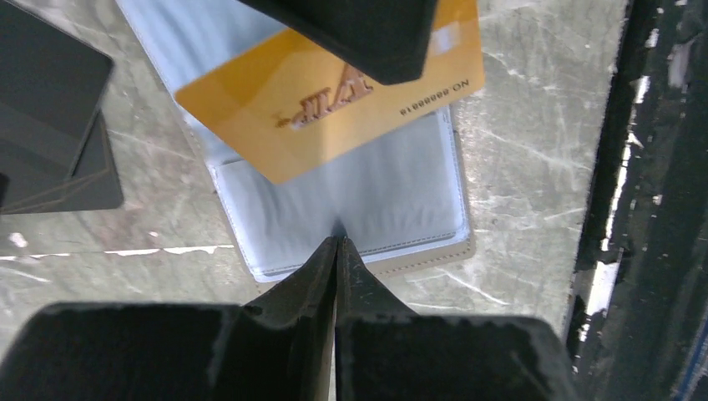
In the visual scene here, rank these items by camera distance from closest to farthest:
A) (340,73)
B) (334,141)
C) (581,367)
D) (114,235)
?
(340,73) < (334,141) < (114,235) < (581,367)

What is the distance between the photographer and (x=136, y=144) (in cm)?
14.6

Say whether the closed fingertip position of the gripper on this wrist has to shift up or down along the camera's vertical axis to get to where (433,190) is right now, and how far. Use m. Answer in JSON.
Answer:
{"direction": "up", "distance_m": 0.023}

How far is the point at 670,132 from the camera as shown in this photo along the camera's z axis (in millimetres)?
147

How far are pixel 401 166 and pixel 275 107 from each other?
5.5 centimetres

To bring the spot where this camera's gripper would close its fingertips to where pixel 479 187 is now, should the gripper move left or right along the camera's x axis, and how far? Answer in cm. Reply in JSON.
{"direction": "right", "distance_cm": 6.1}

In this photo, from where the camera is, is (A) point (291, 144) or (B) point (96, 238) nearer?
(A) point (291, 144)

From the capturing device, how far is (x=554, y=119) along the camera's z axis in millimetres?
145

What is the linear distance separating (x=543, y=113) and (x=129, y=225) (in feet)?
0.598

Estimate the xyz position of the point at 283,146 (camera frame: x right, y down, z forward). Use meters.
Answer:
(-0.024, -0.019, 0.124)

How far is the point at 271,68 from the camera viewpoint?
100 mm

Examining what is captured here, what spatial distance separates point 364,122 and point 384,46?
0.035 metres

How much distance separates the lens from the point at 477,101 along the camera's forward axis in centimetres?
14.2

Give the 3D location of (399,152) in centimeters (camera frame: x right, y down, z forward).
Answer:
(1.8, -1.9, 14.0)

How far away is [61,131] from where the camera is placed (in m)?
0.140

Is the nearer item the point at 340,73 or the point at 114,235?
the point at 340,73

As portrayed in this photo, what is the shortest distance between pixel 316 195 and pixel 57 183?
107 millimetres

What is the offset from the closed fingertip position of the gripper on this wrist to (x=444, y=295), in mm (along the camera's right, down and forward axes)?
(51, 28, 26)

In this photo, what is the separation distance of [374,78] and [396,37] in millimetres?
14

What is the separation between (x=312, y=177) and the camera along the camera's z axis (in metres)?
0.143

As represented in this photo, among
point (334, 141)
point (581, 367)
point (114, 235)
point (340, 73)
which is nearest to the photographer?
point (340, 73)

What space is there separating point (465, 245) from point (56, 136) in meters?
0.176

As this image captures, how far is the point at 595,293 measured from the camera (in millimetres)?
176

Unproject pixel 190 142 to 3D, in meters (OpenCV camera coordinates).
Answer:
(-0.066, -0.024, 0.146)

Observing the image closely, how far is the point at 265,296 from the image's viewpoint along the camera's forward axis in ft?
0.281

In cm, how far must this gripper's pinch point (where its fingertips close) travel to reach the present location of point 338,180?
2.7

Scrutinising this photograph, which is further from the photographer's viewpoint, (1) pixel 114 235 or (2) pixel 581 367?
(2) pixel 581 367
